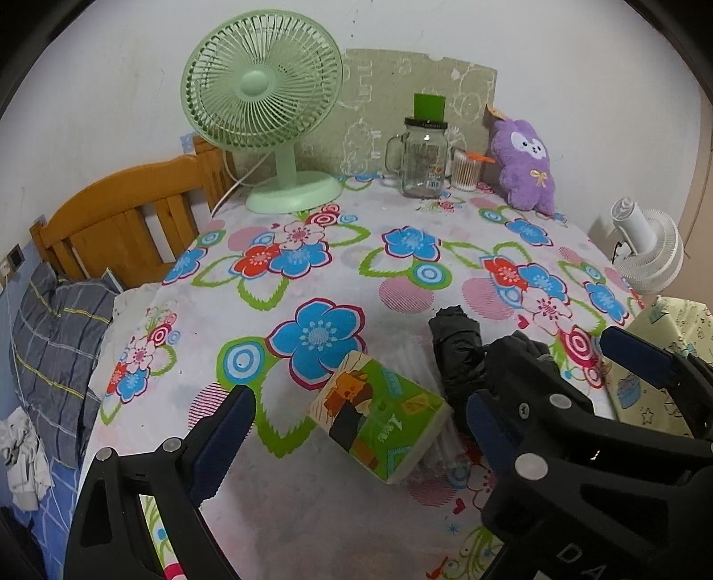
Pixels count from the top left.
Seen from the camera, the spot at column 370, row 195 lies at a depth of 0.443 meters.
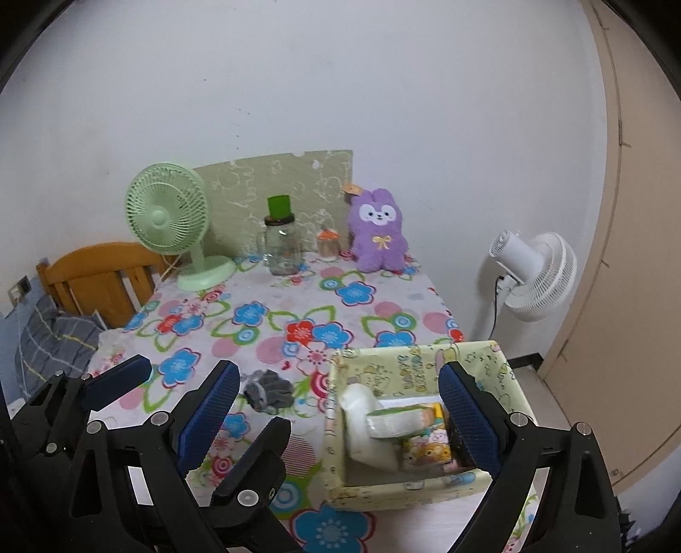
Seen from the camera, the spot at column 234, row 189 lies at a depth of 0.641 meters.
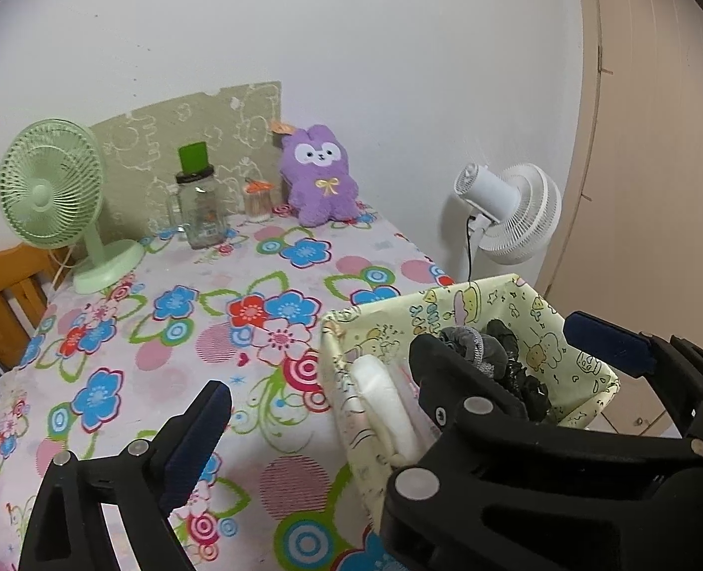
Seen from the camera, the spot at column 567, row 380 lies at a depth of 0.204 meters.
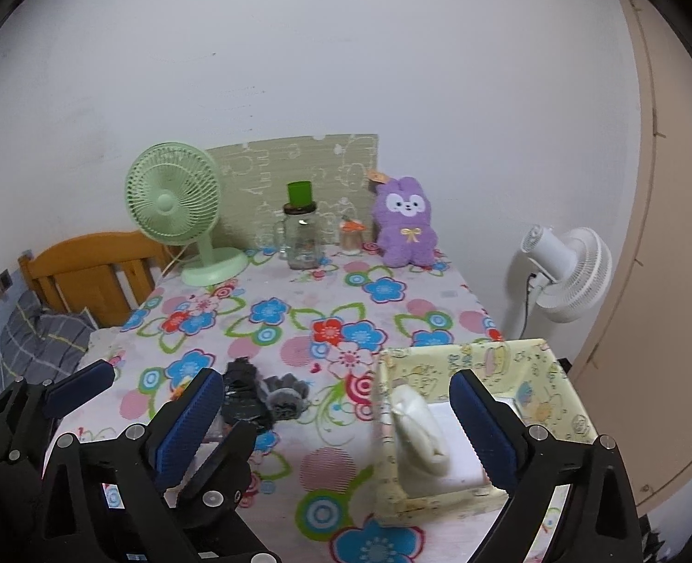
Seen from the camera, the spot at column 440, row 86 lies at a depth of 0.549 meters.
